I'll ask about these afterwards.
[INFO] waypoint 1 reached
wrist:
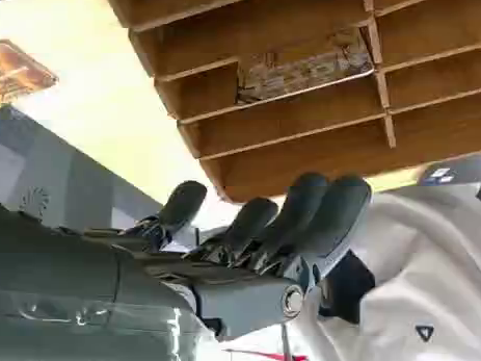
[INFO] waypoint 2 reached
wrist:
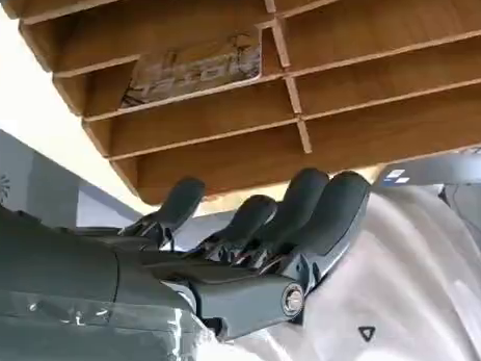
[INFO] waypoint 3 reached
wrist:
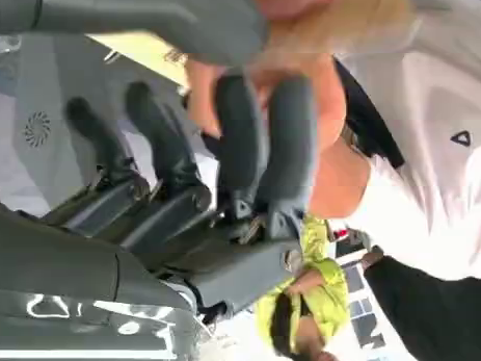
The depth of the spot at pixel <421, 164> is 60.5 cm.
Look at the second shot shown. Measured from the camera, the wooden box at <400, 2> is 18.8 cm away.
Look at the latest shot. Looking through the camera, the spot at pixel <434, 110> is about 62.2 cm away.
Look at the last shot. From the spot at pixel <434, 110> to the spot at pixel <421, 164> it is 8.4 cm.
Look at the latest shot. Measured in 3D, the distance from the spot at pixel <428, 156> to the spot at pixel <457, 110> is 8.2 cm.
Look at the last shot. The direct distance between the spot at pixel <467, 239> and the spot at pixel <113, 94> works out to 100.6 cm.
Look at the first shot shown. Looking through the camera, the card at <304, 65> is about 17.5 cm away.
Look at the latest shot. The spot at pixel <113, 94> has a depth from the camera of 128.0 cm.
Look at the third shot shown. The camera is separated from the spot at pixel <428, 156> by 60.6 cm.
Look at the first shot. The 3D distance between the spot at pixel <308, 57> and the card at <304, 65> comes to 0.7 cm.
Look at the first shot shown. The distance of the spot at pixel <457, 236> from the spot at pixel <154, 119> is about 55.9 cm.
